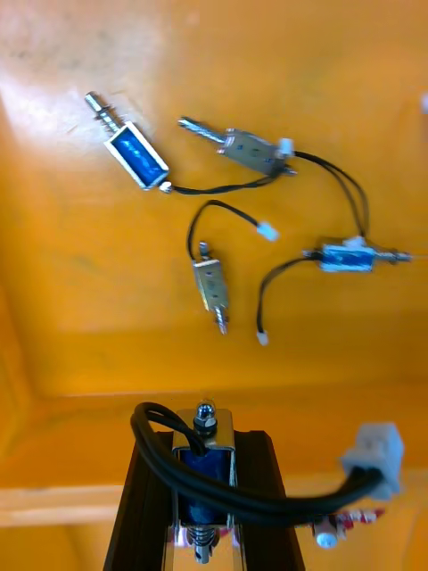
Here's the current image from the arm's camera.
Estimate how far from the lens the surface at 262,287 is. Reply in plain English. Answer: The surface at 262,287 appears at a camera distance of 8.4 inches.
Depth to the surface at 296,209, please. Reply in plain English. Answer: The surface at 296,209 lies at roughly 7.6 inches from the camera.
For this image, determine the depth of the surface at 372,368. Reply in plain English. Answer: Looking through the camera, the surface at 372,368 is about 9.3 inches away.
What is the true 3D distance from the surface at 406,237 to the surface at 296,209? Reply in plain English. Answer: Taking depth into account, the surface at 406,237 and the surface at 296,209 are 2.7 inches apart.
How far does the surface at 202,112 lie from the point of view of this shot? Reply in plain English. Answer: The depth at the surface at 202,112 is 6.9 inches.
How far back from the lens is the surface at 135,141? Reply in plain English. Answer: In this image, the depth of the surface at 135,141 is roughly 6.6 inches.
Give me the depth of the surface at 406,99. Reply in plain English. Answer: Along the camera's viewing axis, the surface at 406,99 is 6.8 inches out.
